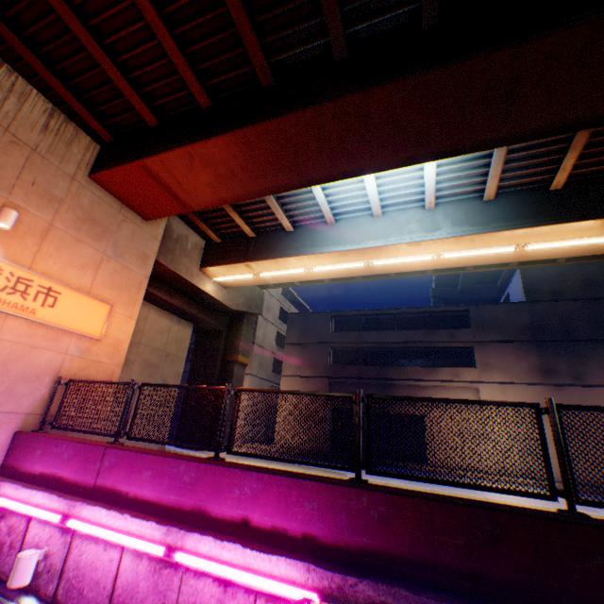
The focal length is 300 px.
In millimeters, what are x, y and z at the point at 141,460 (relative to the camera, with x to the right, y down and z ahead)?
(-2858, 2807, 5363)

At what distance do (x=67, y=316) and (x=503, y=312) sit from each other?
26135mm

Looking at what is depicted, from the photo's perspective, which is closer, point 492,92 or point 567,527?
point 567,527

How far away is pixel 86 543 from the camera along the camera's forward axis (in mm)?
5074

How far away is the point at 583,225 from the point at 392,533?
1003cm

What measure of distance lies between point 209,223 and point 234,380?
27.7 feet

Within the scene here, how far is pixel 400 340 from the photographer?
24844 millimetres

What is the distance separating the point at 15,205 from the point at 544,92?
1135cm

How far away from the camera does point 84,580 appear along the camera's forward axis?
4832mm

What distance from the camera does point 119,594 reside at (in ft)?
14.9

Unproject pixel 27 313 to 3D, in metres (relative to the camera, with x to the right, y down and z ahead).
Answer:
(-6.42, 0.28, 7.07)

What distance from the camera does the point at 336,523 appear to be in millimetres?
3951

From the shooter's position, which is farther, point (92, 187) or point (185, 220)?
point (185, 220)

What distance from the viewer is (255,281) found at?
46.8 ft

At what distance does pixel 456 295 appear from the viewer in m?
48.4

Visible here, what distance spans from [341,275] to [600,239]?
830cm

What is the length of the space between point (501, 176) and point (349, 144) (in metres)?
5.46

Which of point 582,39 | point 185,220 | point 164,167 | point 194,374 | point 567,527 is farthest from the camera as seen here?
point 194,374

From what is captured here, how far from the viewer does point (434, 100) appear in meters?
5.86

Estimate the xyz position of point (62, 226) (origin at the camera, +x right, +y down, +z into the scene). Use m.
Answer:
(-6.31, -1.98, 7.97)

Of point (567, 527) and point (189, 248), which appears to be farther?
point (189, 248)

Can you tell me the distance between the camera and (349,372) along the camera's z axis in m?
25.3

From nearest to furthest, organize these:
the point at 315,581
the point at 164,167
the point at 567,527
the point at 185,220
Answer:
the point at 567,527, the point at 315,581, the point at 164,167, the point at 185,220
